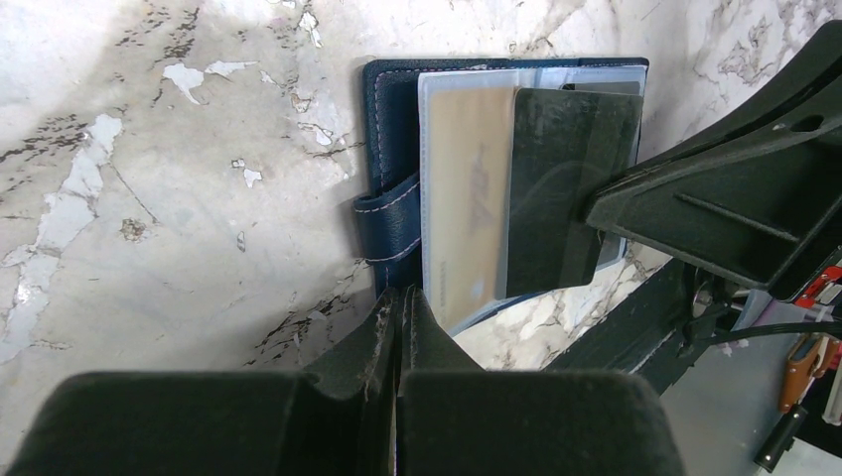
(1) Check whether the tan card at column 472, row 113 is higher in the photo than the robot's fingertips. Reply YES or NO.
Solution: YES.
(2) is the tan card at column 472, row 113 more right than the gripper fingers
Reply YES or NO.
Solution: YES
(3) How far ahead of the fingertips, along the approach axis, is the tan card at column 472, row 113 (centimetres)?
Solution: Approx. 4.0 centimetres.
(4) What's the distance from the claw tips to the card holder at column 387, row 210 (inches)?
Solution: Distance is 1.4 inches.
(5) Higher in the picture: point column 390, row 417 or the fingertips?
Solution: In the picture, the fingertips appear higher than point column 390, row 417.
